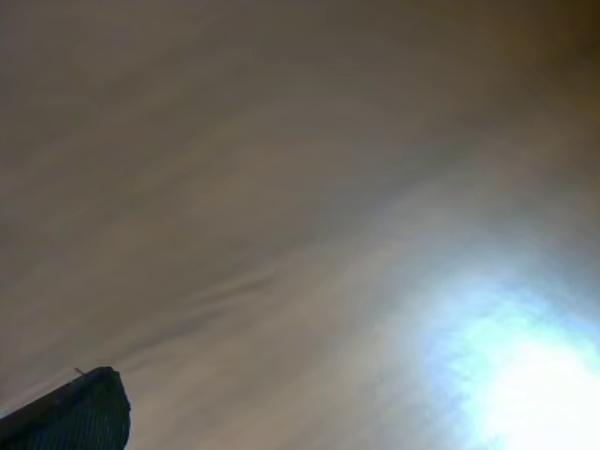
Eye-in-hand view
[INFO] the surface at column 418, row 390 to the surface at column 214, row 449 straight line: 15 centimetres
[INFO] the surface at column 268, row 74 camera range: 34 centimetres
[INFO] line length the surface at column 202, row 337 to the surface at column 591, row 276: 30 centimetres
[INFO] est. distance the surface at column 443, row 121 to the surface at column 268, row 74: 13 centimetres
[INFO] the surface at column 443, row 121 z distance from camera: 36 centimetres
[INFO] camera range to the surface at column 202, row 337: 35 centimetres
